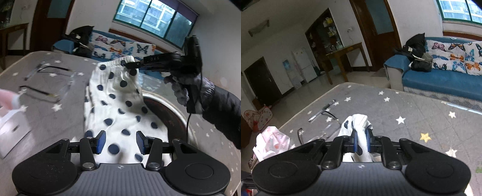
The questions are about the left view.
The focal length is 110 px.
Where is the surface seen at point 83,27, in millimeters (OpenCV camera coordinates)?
(-602, -1264, 1410)

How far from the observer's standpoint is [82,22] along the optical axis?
1487mm

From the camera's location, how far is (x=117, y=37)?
5.272 ft

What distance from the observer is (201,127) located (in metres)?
0.378

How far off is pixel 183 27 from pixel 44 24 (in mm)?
3369

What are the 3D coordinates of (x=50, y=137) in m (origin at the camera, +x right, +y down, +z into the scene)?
(-0.127, 0.057, 0.168)

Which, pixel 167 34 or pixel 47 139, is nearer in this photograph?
pixel 47 139

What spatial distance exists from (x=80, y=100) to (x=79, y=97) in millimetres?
11

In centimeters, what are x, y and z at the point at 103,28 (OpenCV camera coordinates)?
(-29.8, -137.6, 164.1)

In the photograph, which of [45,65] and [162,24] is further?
[162,24]

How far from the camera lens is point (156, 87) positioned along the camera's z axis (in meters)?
0.489

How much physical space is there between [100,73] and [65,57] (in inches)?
9.98

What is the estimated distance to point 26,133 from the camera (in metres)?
0.148

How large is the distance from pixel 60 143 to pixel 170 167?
0.286 ft

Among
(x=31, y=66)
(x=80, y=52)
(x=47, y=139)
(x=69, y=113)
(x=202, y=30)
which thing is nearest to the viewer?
(x=47, y=139)

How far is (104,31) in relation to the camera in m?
1.690

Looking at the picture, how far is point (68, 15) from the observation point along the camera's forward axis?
1.334 metres

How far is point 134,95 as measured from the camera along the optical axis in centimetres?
32.5

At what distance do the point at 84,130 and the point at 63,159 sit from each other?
152mm

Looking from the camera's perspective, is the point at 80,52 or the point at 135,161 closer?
the point at 135,161

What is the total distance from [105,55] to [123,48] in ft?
1.181

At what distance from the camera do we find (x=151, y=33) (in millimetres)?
2238

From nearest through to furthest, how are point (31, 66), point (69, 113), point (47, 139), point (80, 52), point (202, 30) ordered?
point (47, 139)
point (69, 113)
point (31, 66)
point (80, 52)
point (202, 30)
